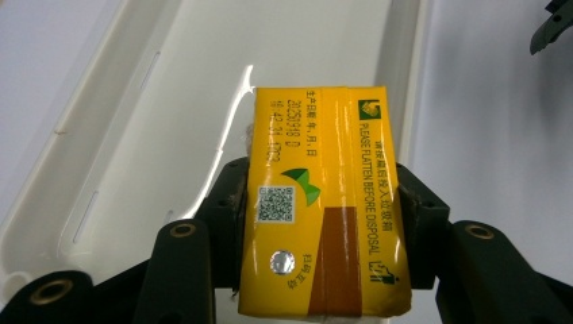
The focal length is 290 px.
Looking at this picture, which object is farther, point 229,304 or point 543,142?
point 543,142

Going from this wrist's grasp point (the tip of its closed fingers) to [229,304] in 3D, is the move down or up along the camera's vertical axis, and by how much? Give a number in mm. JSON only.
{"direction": "down", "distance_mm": 77}

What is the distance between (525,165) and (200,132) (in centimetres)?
22.5

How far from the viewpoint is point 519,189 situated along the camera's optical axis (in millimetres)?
193

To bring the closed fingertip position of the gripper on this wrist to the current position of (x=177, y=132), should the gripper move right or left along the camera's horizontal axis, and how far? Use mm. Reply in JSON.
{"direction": "left", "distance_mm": 88}

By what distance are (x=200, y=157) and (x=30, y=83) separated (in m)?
0.155

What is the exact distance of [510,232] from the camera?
185 millimetres

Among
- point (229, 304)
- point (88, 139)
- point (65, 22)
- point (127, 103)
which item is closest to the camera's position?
point (229, 304)

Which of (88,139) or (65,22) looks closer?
(88,139)

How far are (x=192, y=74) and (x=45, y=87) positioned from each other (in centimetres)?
11.7

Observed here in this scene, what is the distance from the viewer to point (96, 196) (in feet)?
0.646

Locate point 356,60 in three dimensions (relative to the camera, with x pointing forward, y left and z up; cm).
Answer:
(22.3, -5.3, 7.8)

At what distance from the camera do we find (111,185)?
0.199m

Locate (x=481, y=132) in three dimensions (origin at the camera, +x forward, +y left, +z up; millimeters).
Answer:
(205, -137, 21)

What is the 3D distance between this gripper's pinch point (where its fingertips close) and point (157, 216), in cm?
12.6

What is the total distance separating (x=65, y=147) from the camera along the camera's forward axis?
0.178 meters

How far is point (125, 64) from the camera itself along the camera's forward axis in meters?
0.210

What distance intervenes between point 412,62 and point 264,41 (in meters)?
0.116

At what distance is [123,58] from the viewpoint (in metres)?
0.208

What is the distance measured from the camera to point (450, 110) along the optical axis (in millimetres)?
211

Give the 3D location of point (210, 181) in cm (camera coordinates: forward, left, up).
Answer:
(19.8, 5.2, -1.3)

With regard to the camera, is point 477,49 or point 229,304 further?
point 477,49

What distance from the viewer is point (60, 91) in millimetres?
226

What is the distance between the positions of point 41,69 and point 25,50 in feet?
0.082

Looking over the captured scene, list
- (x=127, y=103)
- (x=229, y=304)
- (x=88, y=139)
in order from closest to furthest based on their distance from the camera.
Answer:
(x=229, y=304) < (x=88, y=139) < (x=127, y=103)

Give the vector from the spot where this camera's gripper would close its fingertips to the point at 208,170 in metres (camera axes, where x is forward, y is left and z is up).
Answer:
(0.087, 0.063, 0.002)

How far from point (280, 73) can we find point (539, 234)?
204 millimetres
